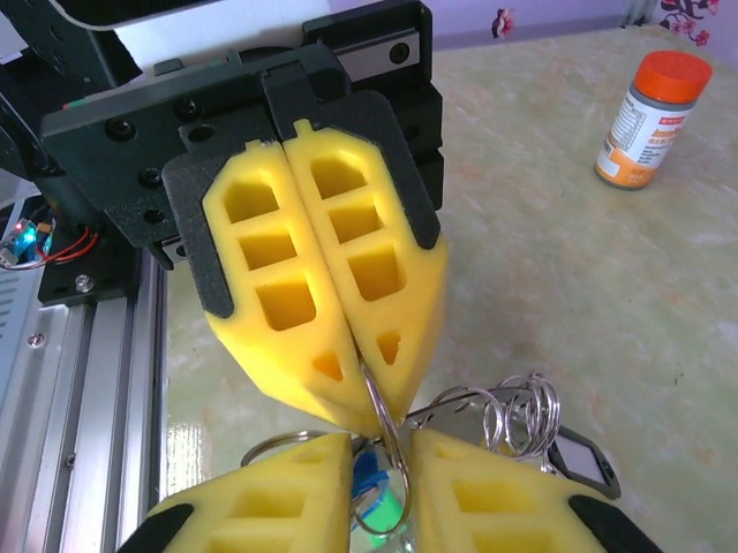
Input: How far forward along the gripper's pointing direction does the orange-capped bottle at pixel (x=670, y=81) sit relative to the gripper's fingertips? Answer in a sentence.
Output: In the pointing direction, the distance still to close between the jaws and the orange-capped bottle at pixel (x=670, y=81) is 307 mm.
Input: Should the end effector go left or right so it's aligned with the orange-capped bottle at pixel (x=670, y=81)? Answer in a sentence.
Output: Relative to the gripper, the orange-capped bottle at pixel (x=670, y=81) is on the right.
